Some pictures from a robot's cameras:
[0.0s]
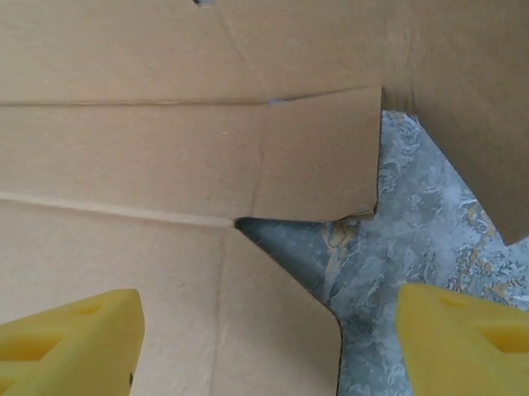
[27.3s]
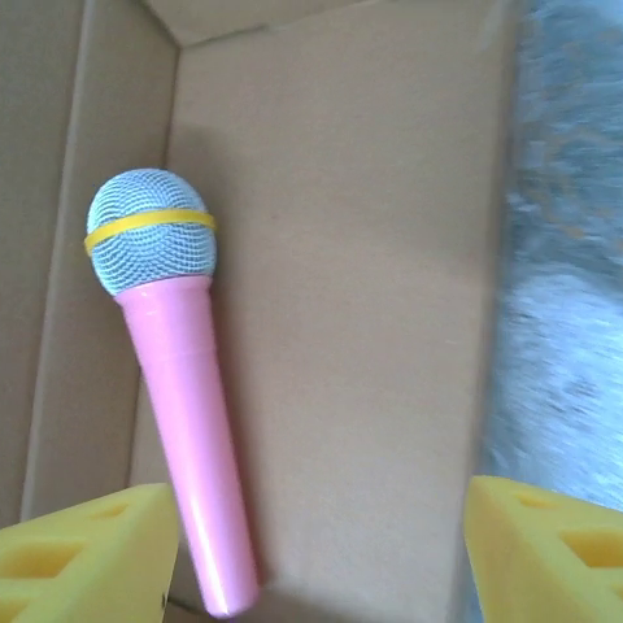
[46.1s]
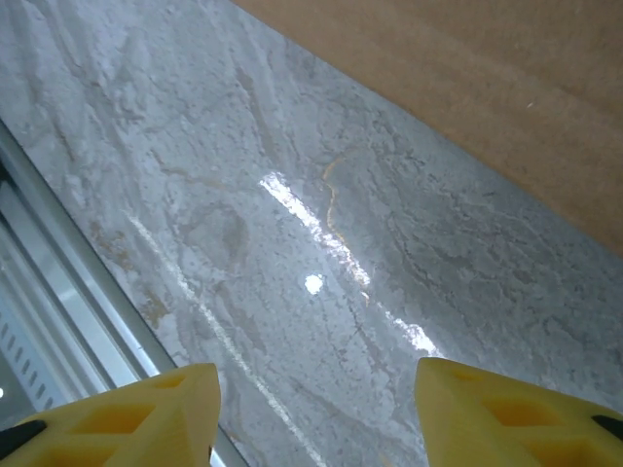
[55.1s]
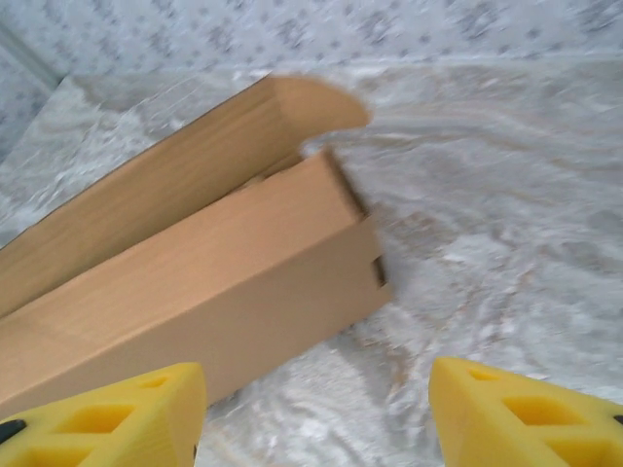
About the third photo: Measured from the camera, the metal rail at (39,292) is 246 millimeters away.
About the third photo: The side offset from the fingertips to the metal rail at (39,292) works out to 179 millimeters to the left.
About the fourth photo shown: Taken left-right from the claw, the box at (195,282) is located 66 millimeters to the left.
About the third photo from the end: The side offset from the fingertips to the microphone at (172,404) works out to 56 millimeters to the left.
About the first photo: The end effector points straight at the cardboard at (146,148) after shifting 55 millimeters to the left and 0 millimeters up.
